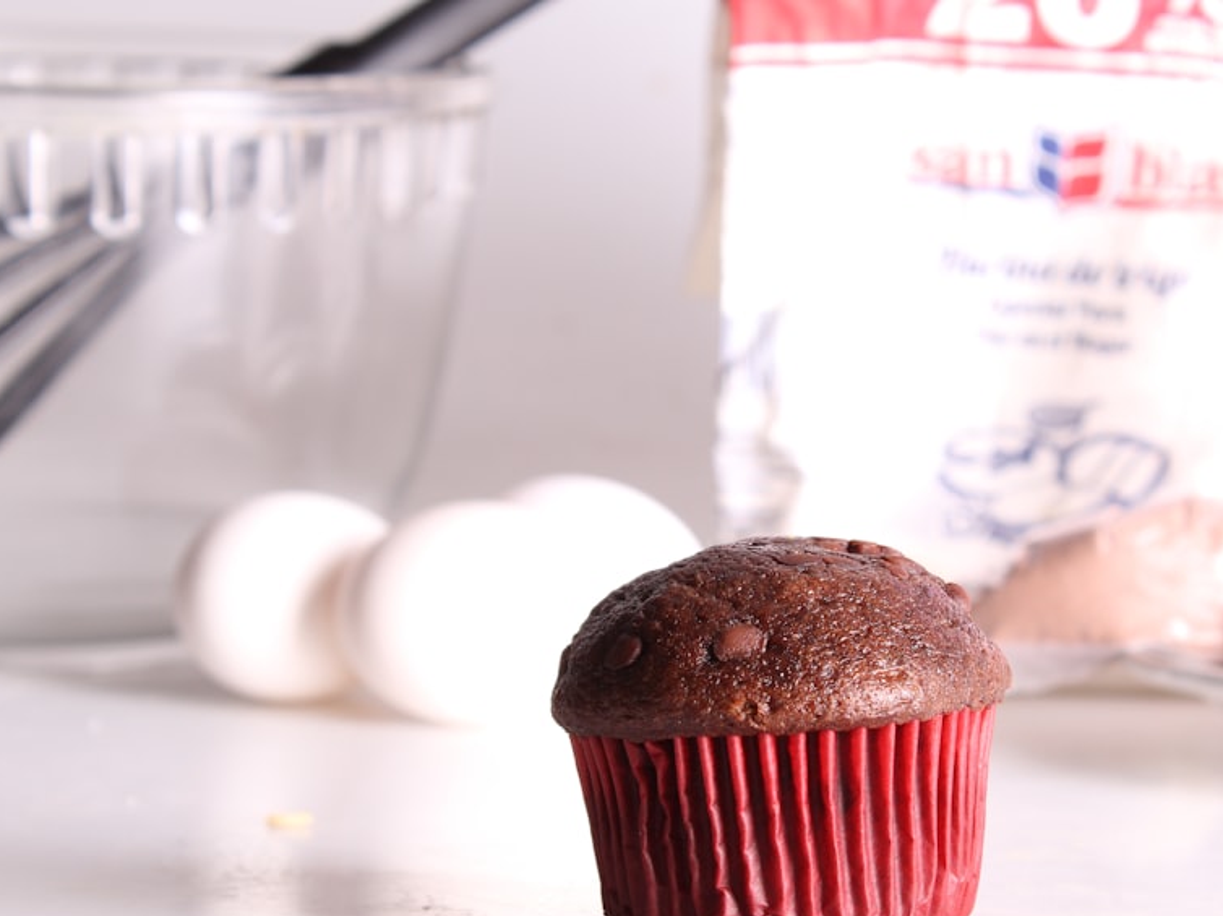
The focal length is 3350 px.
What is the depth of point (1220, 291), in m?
0.76
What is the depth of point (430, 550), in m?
0.69
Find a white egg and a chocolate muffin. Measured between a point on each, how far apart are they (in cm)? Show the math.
White egg: at (456, 615), depth ≈ 69.4 cm
Chocolate muffin: at (784, 751), depth ≈ 52.3 cm
Gap in the image plane ≈ 6.6 cm
Depth gap = 69.4 - 52.3 = 17.1 cm
Distance = sqrt(gap in the image plane^2 + depth gap^2) = sqrt(6.6^2 + 17.1^2) = 18.3 cm
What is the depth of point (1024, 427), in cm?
76.0
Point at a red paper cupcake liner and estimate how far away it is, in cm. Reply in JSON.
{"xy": [792, 835], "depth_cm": 52.7}
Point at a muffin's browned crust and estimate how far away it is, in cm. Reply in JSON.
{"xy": [777, 644], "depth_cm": 52.1}
